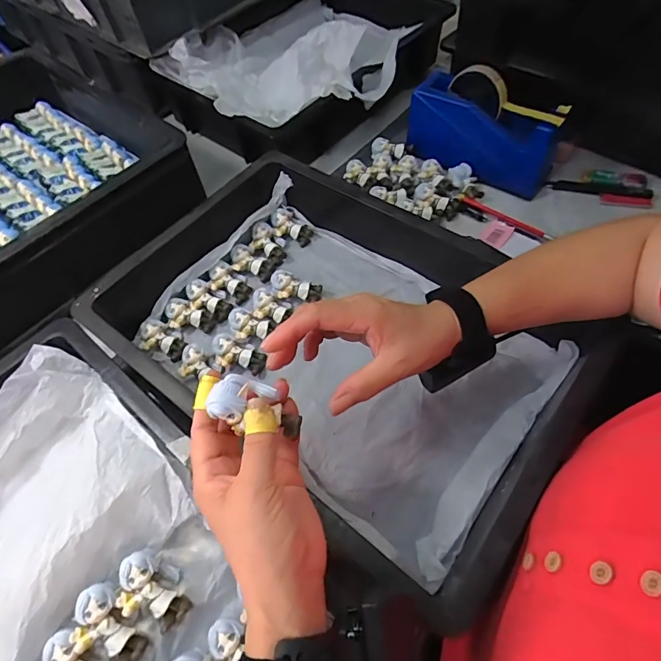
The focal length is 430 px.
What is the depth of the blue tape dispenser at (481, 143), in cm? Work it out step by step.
Edges: (409, 106), (552, 163)
Real span parallel to the image plane ≈ 20.1 cm
Span in pixels = √((552 − 409)² + (163 − 106)²) = 154 px
Depth = focal length × real span ÷ span in pixels = 430 × 20.1 ÷ 154 = 56.1 cm
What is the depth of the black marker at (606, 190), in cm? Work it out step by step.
Edges: (547, 185), (653, 192)
Real span parallel to the image plane ≈ 13.4 cm
Span in pixels = √((653 − 547)² + (192 − 185)²) = 106 px
Depth = focal length × real span ÷ span in pixels = 430 × 13.4 ÷ 106 = 54.4 cm
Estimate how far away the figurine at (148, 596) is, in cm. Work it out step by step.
Edges: (138, 551), (138, 624)
Real span parallel to the image plane ≈ 5.7 cm
Span in pixels = 624 − 551 = 73 px
Depth = focal length × real span ÷ span in pixels = 430 × 5.7 ÷ 73 = 33.6 cm
